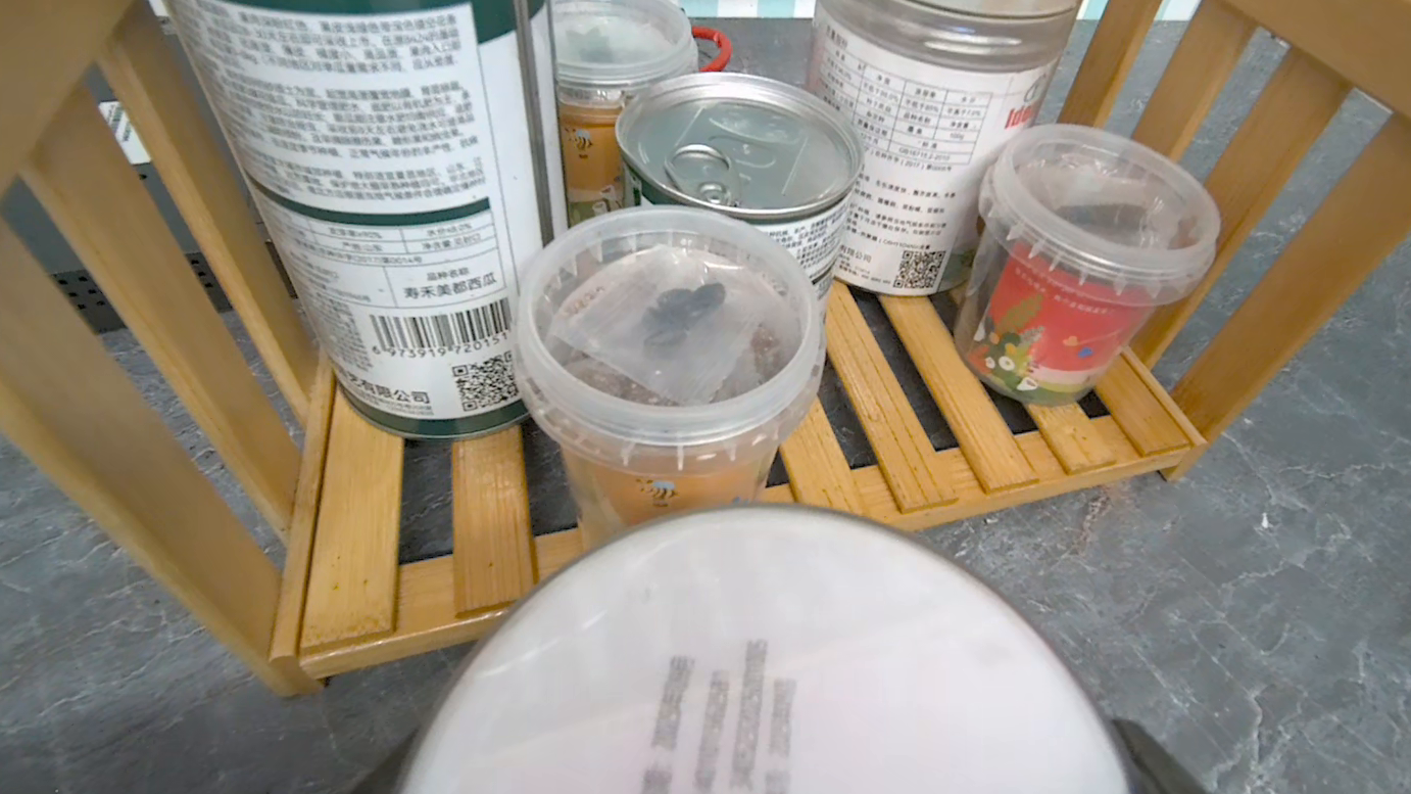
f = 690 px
Does a 30 mm opening suffice to grasp the green-and-white label at <367, 138> across its width? Format: JSON
Answer:
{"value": false}
Please identify which of the green-and-white label at <367, 138> and the white-lidded silver canister at <770, 785> is nearest the camera. Format: JSON
Answer:
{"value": "white-lidded silver canister"}
Compute the real length of the green-and-white label at <367, 138>. Give it in millimeters. Format: JSON
Answer:
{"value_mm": 100}
